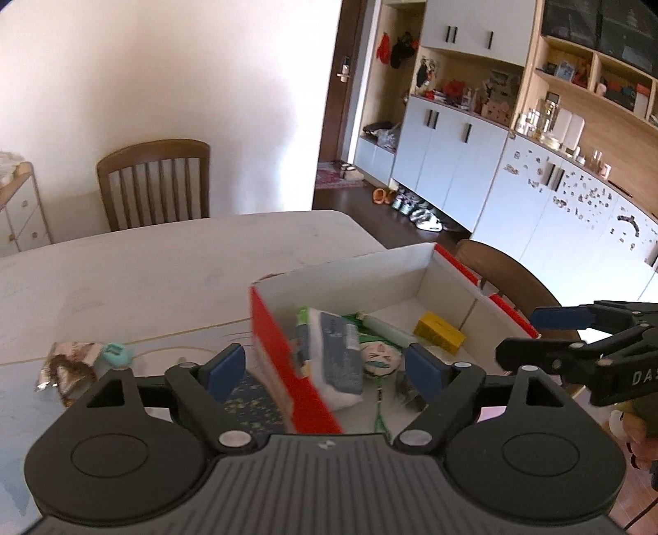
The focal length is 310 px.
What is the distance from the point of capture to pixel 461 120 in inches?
71.68

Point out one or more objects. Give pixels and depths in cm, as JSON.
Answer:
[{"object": "blue-grey label", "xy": [337, 354], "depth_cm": 31.3}, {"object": "brown wrapper", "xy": [70, 362], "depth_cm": 24.6}, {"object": "small yellow box", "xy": [439, 329], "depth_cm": 39.4}, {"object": "open cardboard box", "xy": [341, 268], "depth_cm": 36.2}]

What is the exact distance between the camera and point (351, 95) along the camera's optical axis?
2.696 meters

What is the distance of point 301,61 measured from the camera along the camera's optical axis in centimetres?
102.7

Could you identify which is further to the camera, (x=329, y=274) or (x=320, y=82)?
(x=320, y=82)

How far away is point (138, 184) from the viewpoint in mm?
970

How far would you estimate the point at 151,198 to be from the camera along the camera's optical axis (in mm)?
1034

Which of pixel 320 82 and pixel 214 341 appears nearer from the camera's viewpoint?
pixel 214 341

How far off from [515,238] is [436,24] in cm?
172.6

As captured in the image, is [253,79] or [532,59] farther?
[532,59]

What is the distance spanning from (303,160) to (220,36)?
680mm

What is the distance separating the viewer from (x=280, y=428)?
29.2 centimetres

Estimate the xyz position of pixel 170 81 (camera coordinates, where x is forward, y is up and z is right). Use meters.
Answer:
(0.851, 0.705, -0.571)

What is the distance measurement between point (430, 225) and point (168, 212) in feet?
5.993

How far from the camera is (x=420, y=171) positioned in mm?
2298

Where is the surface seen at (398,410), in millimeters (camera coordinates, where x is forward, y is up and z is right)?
(321, -152, 81)

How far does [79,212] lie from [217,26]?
2.960 feet

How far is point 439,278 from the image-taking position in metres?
0.432
